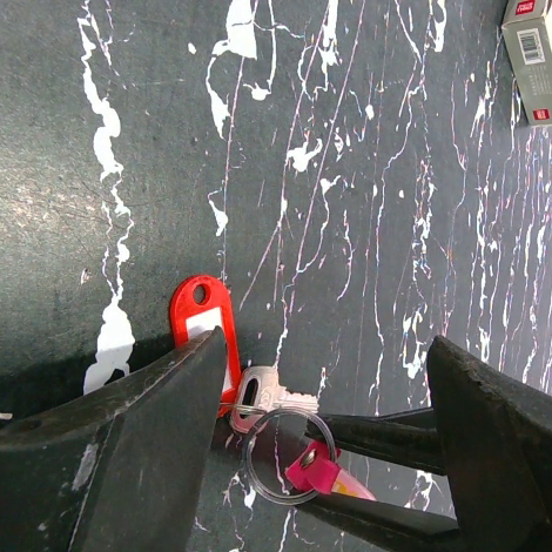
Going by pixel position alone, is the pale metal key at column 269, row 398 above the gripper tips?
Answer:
No.
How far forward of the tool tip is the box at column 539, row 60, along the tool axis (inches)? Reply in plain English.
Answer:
11.2 in ahead.
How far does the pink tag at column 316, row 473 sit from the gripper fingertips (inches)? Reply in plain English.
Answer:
Something like 1.6 in.
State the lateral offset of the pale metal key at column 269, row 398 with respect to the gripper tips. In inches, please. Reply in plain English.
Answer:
0.8 in left or so.
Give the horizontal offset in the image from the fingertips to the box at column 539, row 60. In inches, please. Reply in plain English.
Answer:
Just about 6.5 in right.
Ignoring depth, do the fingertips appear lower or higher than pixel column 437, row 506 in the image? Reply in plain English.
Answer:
The fingertips are higher in the image.
